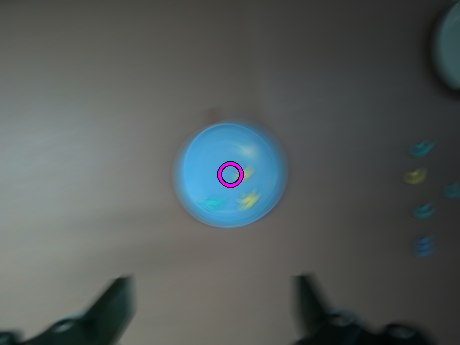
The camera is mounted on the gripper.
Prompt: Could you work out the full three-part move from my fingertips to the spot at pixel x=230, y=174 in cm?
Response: Right: 0.6cm, up: 3.1cm, forward: 38.4cm.

